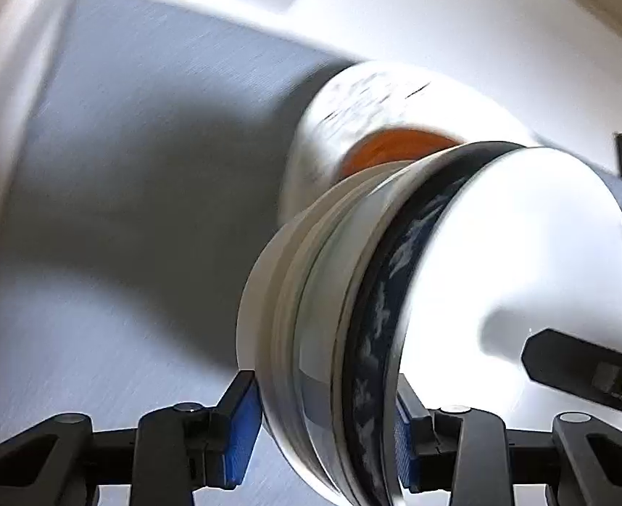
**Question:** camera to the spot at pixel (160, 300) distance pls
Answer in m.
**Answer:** about 0.260 meters

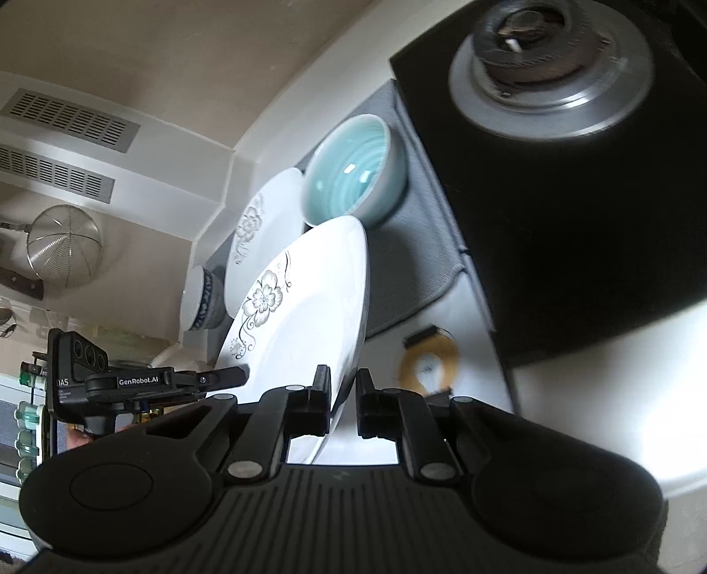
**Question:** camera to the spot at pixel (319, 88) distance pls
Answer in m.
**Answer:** about 0.476 meters

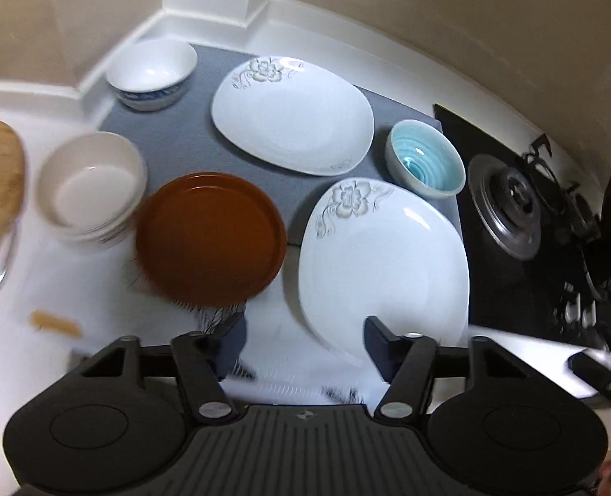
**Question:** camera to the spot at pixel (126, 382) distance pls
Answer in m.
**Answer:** about 0.063 meters

